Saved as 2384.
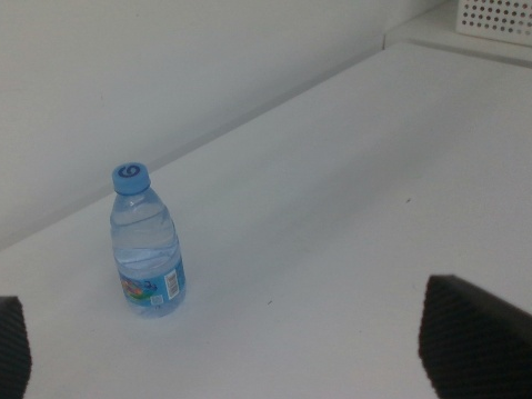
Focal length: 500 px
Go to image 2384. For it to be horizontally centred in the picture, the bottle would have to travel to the right.
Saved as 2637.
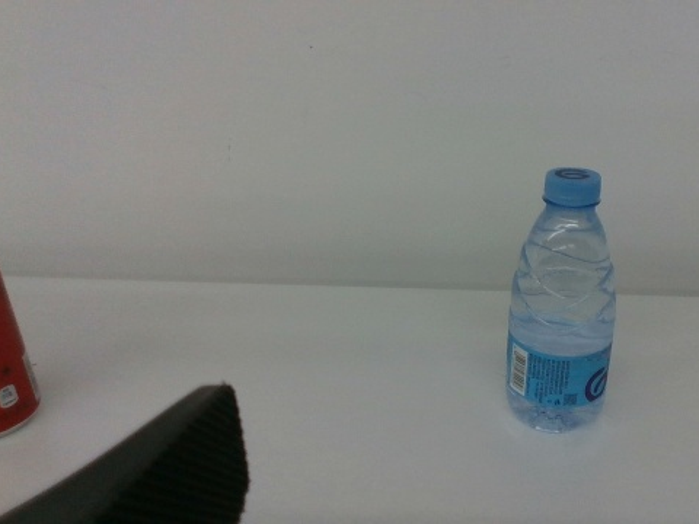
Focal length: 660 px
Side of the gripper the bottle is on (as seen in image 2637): right
